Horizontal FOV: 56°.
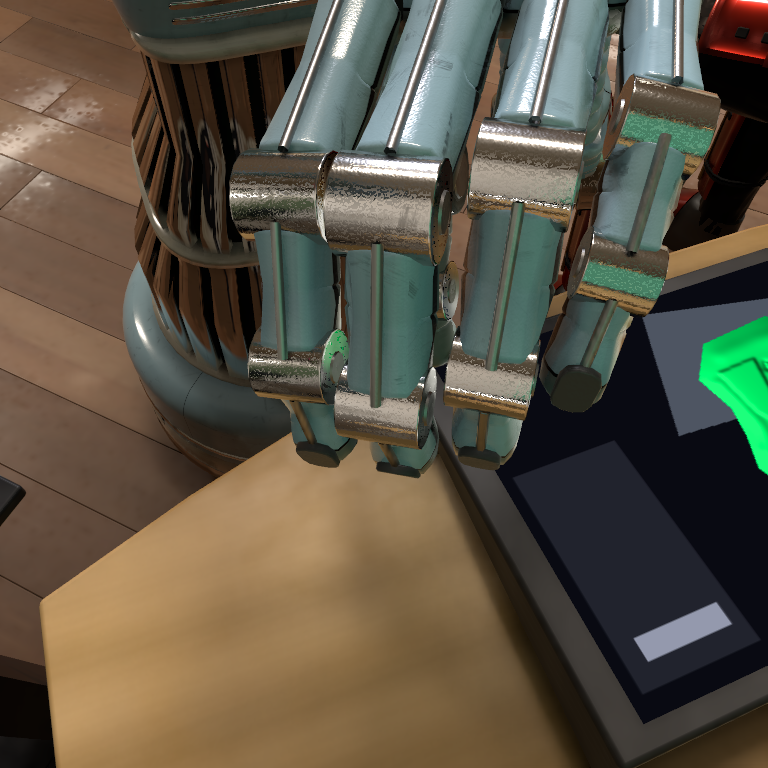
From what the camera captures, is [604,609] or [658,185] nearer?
[658,185]

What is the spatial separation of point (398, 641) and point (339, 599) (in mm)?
31

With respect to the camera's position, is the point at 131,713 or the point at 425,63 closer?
the point at 425,63

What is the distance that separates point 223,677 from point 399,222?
0.241 meters

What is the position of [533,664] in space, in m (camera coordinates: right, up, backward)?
(0.062, -0.116, -0.300)

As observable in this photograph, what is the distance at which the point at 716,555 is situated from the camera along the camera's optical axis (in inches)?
11.68

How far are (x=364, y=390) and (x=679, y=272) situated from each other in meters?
0.340

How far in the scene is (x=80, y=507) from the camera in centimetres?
111.3

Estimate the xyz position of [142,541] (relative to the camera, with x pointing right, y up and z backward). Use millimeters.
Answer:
(-108, -70, -323)

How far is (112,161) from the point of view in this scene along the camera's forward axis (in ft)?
4.989

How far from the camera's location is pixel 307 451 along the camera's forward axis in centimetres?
15.9

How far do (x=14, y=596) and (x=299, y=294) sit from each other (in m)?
1.087

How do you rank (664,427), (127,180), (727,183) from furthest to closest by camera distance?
(127,180), (727,183), (664,427)

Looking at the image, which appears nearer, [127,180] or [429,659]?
[429,659]

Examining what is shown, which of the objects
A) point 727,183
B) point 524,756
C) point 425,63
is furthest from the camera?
point 727,183

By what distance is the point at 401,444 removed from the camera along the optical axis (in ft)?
0.444

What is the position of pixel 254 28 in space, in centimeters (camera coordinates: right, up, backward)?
(-10.9, 30.0, -61.0)

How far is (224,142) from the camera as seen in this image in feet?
2.352

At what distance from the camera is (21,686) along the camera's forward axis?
0.482 meters

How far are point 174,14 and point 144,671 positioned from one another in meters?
0.496

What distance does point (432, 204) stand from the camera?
0.111 m

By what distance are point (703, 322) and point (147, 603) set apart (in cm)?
30.5

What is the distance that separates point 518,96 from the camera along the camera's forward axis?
12.1 cm
